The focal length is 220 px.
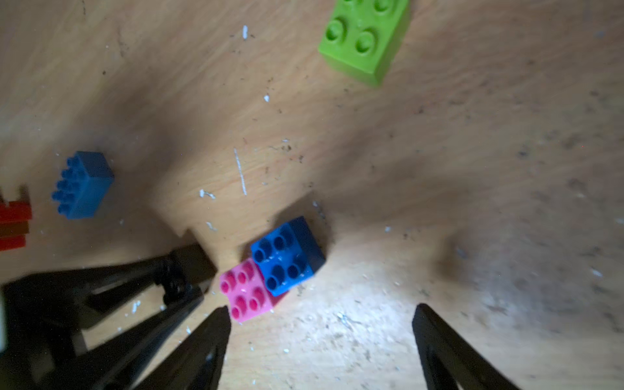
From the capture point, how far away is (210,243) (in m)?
0.172

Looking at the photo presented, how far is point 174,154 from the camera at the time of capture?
181 millimetres

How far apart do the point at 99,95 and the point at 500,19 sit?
322 millimetres

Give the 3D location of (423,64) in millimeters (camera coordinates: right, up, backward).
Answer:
(53, 59, -107)

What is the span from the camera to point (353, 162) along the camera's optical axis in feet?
0.405

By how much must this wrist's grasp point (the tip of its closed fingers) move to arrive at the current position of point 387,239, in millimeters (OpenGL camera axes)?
(39, 28, -24)

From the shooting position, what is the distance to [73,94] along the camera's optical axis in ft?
0.782

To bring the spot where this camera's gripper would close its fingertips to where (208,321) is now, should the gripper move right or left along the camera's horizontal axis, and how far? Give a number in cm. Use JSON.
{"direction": "left", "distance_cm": 4.1}

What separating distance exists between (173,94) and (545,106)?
232 millimetres

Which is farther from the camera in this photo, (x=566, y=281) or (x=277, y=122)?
(x=277, y=122)

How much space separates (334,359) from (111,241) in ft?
0.818

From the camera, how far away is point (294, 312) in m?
0.145

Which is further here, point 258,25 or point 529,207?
point 258,25

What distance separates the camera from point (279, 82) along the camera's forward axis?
13.8 cm

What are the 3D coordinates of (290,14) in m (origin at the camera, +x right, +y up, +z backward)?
(-0.015, 0.101, -0.132)

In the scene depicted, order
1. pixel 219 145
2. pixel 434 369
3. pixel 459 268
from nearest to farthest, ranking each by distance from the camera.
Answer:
pixel 434 369, pixel 459 268, pixel 219 145

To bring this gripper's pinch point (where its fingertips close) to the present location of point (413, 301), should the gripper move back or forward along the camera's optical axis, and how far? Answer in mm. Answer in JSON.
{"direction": "forward", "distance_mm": 21}

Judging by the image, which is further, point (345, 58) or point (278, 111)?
point (278, 111)

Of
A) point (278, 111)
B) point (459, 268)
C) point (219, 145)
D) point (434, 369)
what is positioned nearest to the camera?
point (434, 369)

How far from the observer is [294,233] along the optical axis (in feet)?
0.398

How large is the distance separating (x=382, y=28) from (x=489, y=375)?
0.121m

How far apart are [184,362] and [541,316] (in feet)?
0.469

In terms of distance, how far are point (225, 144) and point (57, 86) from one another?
0.860ft

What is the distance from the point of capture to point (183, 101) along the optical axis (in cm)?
17.3

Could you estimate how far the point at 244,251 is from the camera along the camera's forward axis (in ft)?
0.520

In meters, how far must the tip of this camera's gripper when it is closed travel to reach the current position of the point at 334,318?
0.046

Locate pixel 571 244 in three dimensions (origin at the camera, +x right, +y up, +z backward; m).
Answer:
(0.107, -0.020, -0.090)
